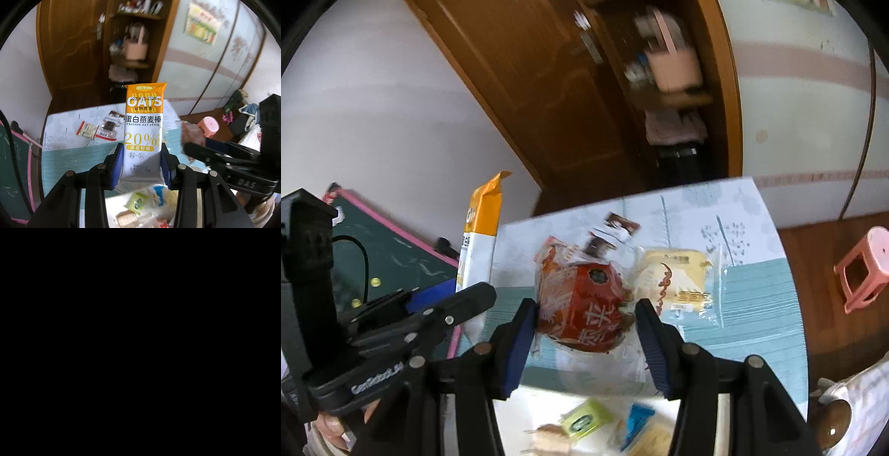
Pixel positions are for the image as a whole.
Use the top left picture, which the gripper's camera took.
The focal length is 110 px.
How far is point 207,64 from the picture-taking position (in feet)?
2.83

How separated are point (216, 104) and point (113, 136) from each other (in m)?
1.98

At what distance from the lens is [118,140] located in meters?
0.40

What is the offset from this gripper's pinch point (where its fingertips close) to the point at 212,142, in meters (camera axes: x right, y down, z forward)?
(0.123, 0.006, 0.020)

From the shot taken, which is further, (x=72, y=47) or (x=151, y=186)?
(x=72, y=47)

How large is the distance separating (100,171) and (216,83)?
160.9cm

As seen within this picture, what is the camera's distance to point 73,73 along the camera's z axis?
44.74 inches

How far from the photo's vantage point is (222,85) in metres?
1.22

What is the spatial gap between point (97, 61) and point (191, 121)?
1541 millimetres

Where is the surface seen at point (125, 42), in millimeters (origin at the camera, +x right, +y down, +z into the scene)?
(-123, -676, 775)

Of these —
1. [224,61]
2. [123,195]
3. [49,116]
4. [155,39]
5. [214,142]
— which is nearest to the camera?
[214,142]

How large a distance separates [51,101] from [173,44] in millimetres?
1675

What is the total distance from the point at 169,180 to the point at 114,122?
40.7cm

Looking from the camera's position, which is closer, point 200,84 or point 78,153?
point 78,153

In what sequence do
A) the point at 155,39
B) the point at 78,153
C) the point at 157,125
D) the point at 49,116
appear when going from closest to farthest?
1. the point at 157,125
2. the point at 78,153
3. the point at 49,116
4. the point at 155,39

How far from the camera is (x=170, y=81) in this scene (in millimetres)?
935

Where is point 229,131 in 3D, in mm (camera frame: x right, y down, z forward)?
(1737, 237, 1550)

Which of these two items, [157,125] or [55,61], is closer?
[157,125]

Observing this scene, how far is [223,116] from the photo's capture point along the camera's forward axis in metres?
1.72

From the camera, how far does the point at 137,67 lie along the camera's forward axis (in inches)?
31.53

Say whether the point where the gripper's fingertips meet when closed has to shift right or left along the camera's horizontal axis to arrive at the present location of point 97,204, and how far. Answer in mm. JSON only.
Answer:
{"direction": "left", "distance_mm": 22}

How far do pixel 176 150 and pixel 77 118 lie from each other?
1.486 ft

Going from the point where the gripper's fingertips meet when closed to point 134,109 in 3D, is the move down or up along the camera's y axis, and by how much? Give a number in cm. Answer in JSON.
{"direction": "up", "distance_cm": 4.4}

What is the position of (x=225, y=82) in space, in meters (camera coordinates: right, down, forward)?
(1.305, -0.558, 1.183)

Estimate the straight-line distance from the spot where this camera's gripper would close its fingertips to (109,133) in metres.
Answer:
0.31

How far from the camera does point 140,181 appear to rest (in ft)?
0.34

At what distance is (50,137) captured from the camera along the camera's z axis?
0.35 m
